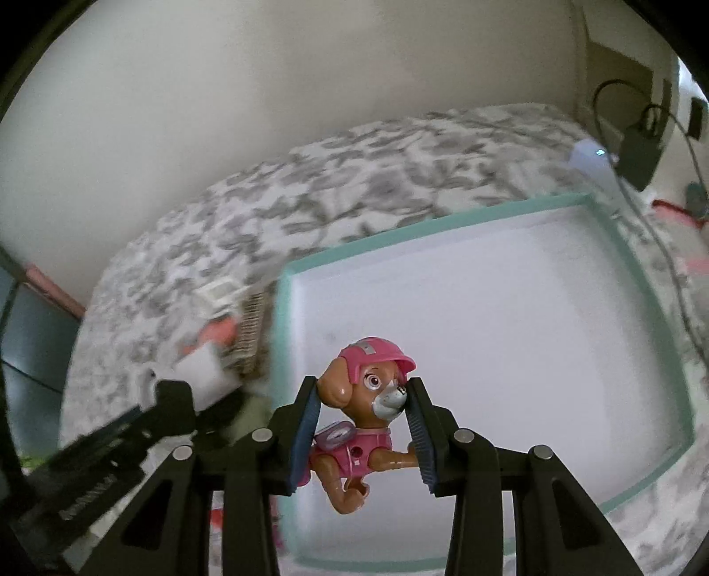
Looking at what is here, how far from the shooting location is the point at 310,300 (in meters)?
0.23

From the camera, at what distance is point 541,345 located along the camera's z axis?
15.7 centimetres

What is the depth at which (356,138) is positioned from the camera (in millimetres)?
361

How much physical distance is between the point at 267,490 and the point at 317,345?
15.4 cm

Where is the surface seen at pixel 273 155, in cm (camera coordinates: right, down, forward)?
(-17.0, -30.9, 45.3)

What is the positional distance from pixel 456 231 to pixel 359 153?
21.5 centimetres

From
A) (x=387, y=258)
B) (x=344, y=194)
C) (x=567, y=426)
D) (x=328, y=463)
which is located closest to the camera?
(x=328, y=463)

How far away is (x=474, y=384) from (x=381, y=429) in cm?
8.8

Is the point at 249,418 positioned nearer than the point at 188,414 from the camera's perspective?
No

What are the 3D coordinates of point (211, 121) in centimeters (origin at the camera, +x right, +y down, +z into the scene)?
(-29.1, -37.4, 37.8)

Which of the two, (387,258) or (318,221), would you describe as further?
(318,221)

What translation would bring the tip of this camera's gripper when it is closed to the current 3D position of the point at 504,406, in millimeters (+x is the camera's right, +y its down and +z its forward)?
(91, 23, 20)

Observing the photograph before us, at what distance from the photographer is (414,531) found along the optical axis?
129mm

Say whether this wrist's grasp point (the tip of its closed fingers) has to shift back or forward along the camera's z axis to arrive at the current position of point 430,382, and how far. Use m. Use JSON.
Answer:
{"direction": "forward", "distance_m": 0.043}

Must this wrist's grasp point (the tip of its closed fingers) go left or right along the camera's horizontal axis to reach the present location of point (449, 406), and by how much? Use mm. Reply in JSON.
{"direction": "right", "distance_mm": 56}

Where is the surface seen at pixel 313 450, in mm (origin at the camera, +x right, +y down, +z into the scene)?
(-19, 58, 103)

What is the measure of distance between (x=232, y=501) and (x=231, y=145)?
582 mm

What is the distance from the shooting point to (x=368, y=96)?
0.36 meters

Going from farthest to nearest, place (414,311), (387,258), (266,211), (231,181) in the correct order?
(231,181) → (266,211) → (387,258) → (414,311)

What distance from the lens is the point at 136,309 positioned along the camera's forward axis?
365 millimetres

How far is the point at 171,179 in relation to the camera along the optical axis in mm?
466

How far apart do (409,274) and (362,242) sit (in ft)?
0.15

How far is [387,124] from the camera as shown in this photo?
36.0cm

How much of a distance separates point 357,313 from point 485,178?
200 mm

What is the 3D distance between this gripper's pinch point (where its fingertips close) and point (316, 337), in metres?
0.10

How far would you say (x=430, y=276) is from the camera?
20.9 centimetres

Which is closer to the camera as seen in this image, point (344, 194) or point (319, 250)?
point (319, 250)
